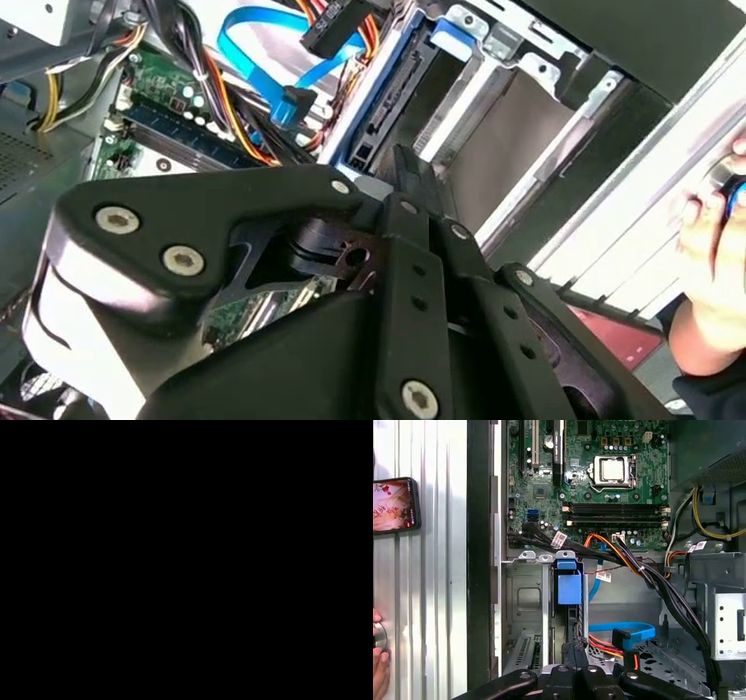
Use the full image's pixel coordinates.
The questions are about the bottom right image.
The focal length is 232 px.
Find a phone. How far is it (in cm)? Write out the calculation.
Pixel: (393, 504)
Edge pixels: (391, 478), (397, 531)
Size in pixels = √((397 - 391)² + (531 - 478)²) = 53 px
Real size ≈ 8.0 cm
Depth = focal length × real size / size in pixels = 232 × 8.0 / 53 = 35.0 cm
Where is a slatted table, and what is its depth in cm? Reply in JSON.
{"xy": [436, 595], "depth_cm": 35.7}
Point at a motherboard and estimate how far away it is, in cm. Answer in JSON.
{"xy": [606, 490], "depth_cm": 34.8}
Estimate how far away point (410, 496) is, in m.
0.340
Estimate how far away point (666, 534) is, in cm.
34.0
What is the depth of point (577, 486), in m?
0.347
